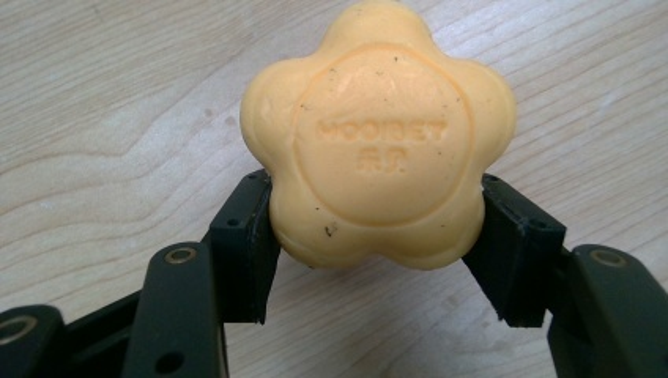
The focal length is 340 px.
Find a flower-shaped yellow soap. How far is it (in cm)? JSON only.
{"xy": [378, 118], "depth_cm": 6.3}
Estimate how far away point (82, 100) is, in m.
0.126
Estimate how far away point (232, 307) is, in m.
0.073
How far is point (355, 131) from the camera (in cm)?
6.3
